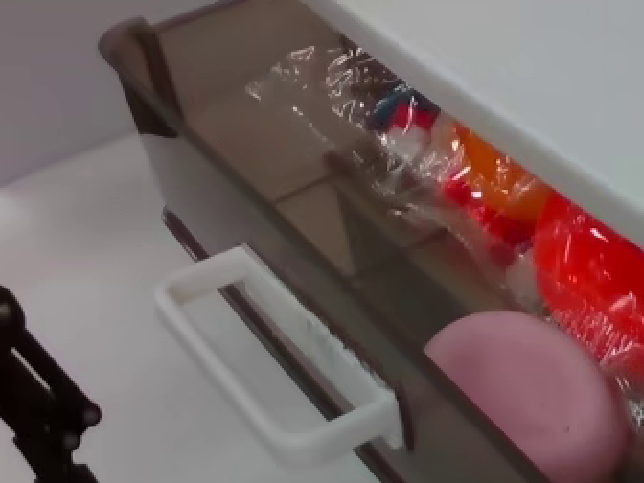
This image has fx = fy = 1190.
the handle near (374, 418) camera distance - 34.1 cm
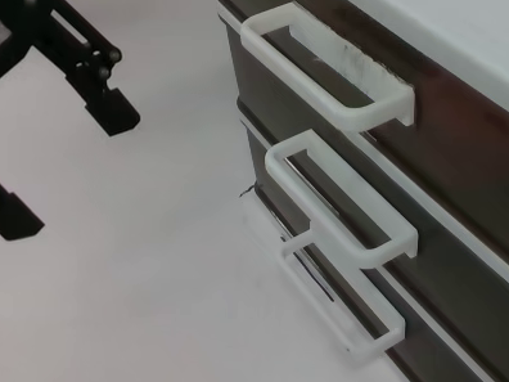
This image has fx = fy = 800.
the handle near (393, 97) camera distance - 35.0 cm
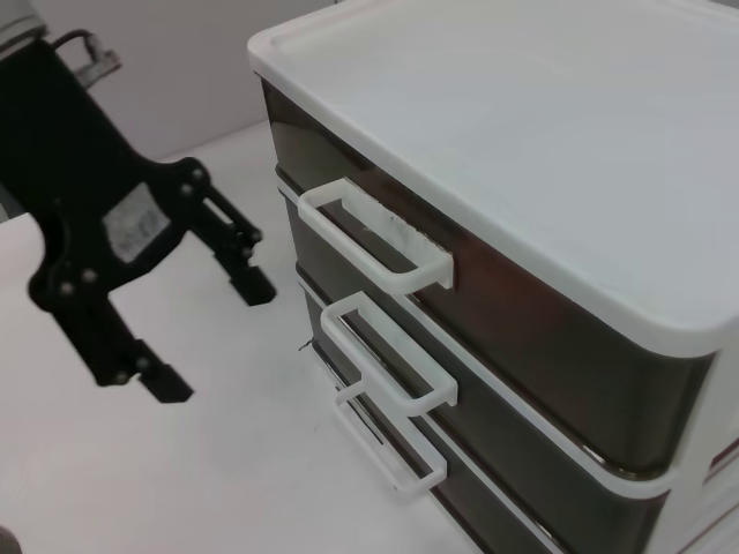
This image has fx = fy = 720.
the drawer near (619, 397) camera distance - 28.7 cm
